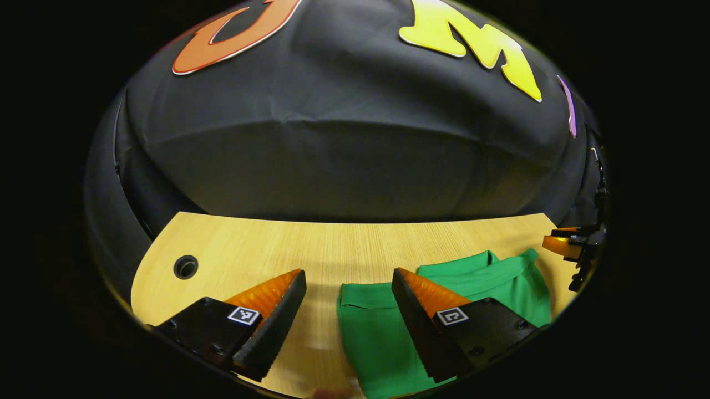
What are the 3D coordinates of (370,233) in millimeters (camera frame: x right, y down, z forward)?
(27, 56, 278)

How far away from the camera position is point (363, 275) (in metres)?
0.207

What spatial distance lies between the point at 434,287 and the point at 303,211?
0.798 ft

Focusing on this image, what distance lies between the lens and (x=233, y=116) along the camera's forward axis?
7.32 inches

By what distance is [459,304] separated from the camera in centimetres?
7.6

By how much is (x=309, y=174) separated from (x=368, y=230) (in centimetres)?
13.6

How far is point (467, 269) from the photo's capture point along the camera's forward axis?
0.675 feet

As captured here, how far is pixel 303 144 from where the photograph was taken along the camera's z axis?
22.6 centimetres

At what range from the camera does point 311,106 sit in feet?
0.642

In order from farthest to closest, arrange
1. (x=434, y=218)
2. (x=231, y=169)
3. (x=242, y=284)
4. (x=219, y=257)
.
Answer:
(x=434, y=218) → (x=231, y=169) → (x=219, y=257) → (x=242, y=284)

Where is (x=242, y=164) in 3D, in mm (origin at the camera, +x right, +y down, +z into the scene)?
(-172, -67, 232)

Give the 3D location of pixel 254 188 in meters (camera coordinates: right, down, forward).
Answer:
(-0.162, -0.025, 0.260)

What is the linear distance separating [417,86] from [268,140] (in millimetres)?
223

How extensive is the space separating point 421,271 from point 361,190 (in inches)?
6.32

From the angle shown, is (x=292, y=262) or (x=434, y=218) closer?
(x=292, y=262)

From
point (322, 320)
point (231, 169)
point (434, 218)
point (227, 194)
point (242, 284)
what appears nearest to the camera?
point (322, 320)

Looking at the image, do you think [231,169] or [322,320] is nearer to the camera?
[322,320]

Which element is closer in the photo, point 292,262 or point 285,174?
point 292,262

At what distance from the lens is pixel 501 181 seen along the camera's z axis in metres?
0.264

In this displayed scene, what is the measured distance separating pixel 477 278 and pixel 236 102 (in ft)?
1.504

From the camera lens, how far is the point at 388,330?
0.462ft

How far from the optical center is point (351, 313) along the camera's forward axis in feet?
0.525

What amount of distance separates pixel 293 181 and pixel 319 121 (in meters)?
0.110
